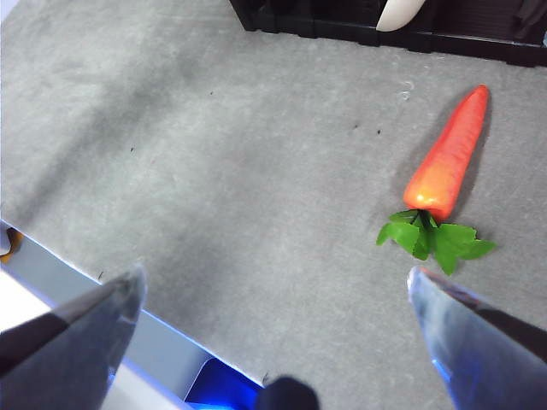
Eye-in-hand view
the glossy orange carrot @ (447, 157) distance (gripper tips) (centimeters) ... 23.5
